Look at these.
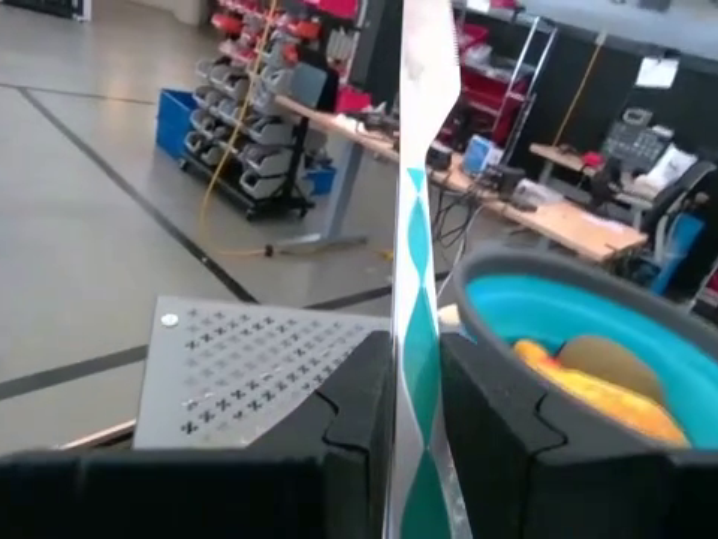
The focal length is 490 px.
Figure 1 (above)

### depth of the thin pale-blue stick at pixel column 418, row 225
Around 11.6 centimeters.

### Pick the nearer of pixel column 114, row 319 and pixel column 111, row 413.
Pixel column 111, row 413.

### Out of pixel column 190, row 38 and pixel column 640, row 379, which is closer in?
Pixel column 640, row 379.

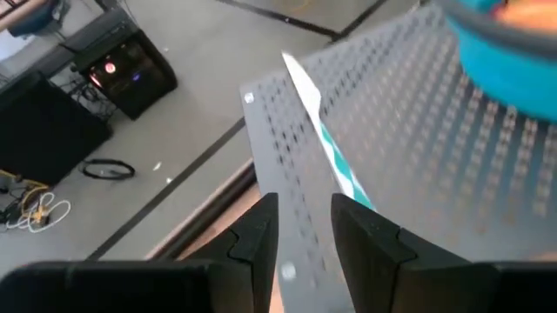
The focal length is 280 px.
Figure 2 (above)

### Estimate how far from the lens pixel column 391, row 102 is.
Around 21.7 centimeters.

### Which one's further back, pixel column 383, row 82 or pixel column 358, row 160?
Pixel column 383, row 82.

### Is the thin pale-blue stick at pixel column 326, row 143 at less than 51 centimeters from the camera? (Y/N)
Y.

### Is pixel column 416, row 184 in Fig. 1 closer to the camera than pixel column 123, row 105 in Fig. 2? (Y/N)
Y.

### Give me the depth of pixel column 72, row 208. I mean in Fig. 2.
Around 182.6 centimeters.

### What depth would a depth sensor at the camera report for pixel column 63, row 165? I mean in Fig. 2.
Around 199.1 centimeters.

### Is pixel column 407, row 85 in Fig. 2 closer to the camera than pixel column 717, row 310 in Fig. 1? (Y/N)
Y.

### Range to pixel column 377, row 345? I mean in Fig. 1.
Around 9.7 centimeters.

